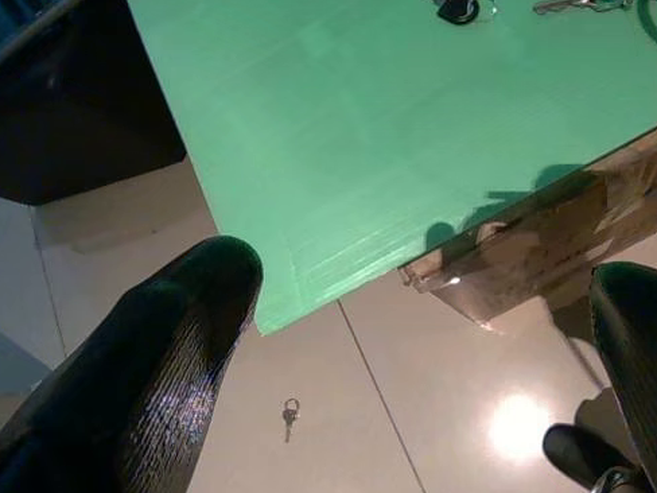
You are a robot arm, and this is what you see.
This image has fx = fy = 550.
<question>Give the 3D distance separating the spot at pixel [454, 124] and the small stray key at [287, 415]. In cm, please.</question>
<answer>They're about 64.9 cm apart.</answer>
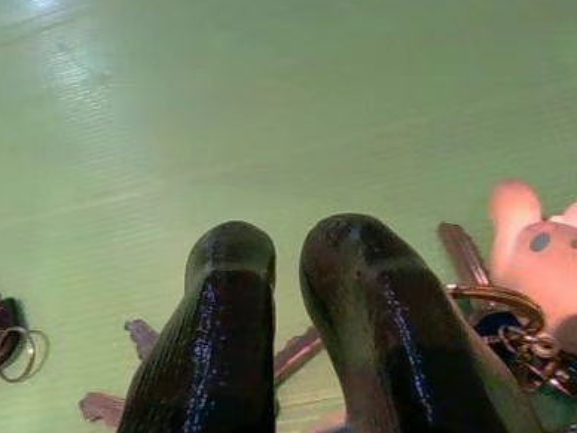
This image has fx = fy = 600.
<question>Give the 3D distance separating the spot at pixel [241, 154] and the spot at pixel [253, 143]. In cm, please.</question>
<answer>They're about 0.5 cm apart.</answer>
